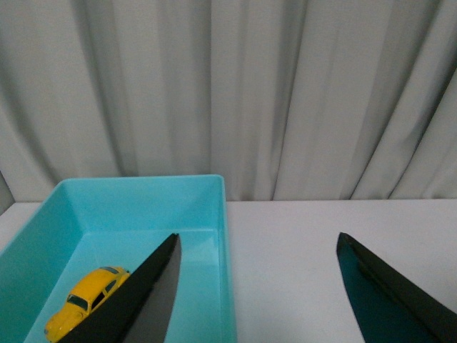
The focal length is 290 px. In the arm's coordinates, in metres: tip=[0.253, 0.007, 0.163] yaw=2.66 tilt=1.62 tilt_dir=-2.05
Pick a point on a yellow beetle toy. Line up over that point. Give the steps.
Yellow beetle toy: at (86, 300)
Where the gripper would land: below the image
Error right in the image ≈ -0.163 m
Error up in the image ≈ 0.134 m
Image right, in the arm's axes = (cos(yaw), sin(yaw)) = (cos(2.66), sin(2.66)) = (-0.886, 0.463)
Image up, in the arm's axes = (-sin(yaw), cos(yaw)) = (-0.463, -0.886)
Move = error right × image right + error up × image up = -0.163 × (-0.886, 0.463) + 0.134 × (-0.463, -0.886) = (0.082, -0.194) m
Goal = tip + move = (0.253, 0.007) + (0.082, -0.194) = (0.335, -0.187) m
Length of the move = √(0.082² + (-0.194)²) = 0.211 m
Lined up already (within 0.02 m)? 0.211 ≥ 0.02, so no
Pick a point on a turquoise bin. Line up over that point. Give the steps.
Turquoise bin: at (225, 236)
Where the gripper would land: below the image
Error right in the image ≈ -0.009 m
Error up in the image ≈ 0.169 m
Image right, in the arm's axes = (cos(yaw), sin(yaw)) = (cos(2.66), sin(2.66)) = (-0.886, 0.463)
Image up, in the arm's axes = (-sin(yaw), cos(yaw)) = (-0.463, -0.886)
Move = error right × image right + error up × image up = -0.009 × (-0.886, 0.463) + 0.169 × (-0.463, -0.886) = (-0.070, -0.154) m
Goal = tip + move = (0.253, 0.007) + (-0.070, -0.154) = (0.183, -0.147) m
Length of the move = √((-0.070)² + (-0.154)²) = 0.169 m
Lined up already (within 0.02 m)? 0.169 ≥ 0.02, so no
